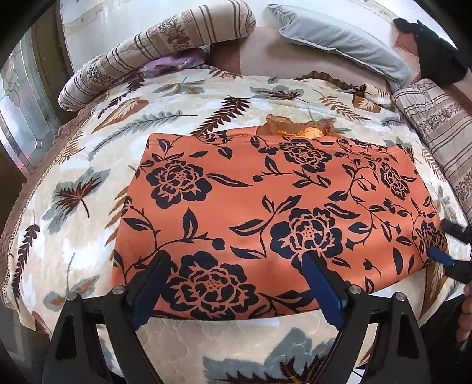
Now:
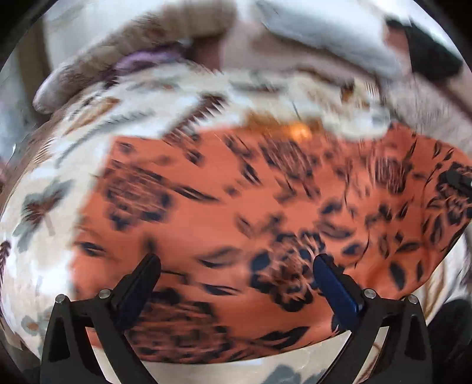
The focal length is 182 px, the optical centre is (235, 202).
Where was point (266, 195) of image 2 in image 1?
[286, 182]
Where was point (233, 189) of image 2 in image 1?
[257, 176]
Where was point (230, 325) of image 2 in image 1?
[255, 284]
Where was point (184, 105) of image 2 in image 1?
[210, 107]
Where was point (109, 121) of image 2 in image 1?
[140, 120]
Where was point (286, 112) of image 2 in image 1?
[302, 116]
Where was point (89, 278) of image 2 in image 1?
[129, 247]
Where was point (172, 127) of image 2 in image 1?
[200, 126]
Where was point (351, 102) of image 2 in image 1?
[362, 106]
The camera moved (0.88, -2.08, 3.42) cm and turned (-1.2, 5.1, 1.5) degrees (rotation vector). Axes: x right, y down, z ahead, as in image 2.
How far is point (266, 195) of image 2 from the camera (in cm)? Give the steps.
In image 1: (286, 182)
Lens distortion: small
With the camera's turn undone = (286, 182) rotated by (1.2, -5.1, -1.5) degrees = (268, 177)
Shift in y = 177 − 195 = -18 px
Pixels from centre = 177 − 202 = -25 px
Depth = (focal length × move down − pixels from centre × move ahead) / shift = (182 × (-2.08) − (-25) × 3.42) / (-18) = (-378.56 − (-85.5)) / (-18) = -293.06 / (-18) = 16.3 cm
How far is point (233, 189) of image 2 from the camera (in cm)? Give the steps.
In image 1: (257, 176)
Lens distortion: small
With the camera's turn undone = (257, 176) rotated by (1.2, -5.1, -1.5) degrees = (240, 172)
Shift in y = 172 − 189 = -17 px
Pixels from centre = 172 − 202 = -30 px
Depth = (focal length × move down − pixels from centre × move ahead) / shift = (182 × (-2.08) − (-30) × 3.42) / (-17) = (-378.56 − (-102.6)) / (-17) = -275.96 / (-17) = 16.2 cm
